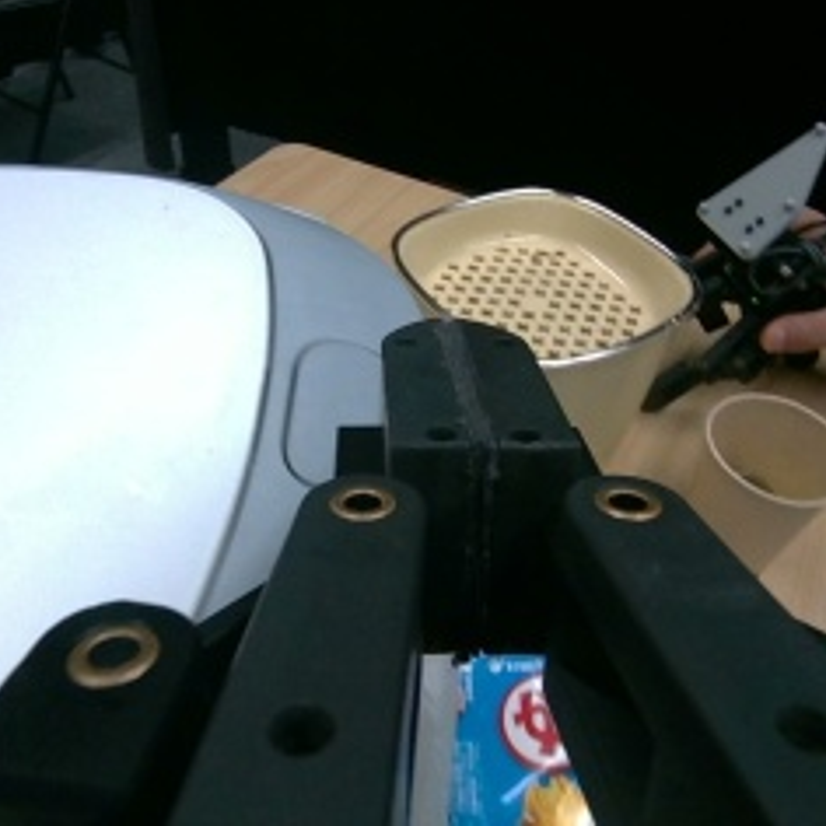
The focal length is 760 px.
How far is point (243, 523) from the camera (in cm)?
12.9
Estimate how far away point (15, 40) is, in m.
2.300
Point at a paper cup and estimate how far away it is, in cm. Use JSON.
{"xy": [778, 467], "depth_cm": 41.9}
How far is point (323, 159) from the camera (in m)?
0.743
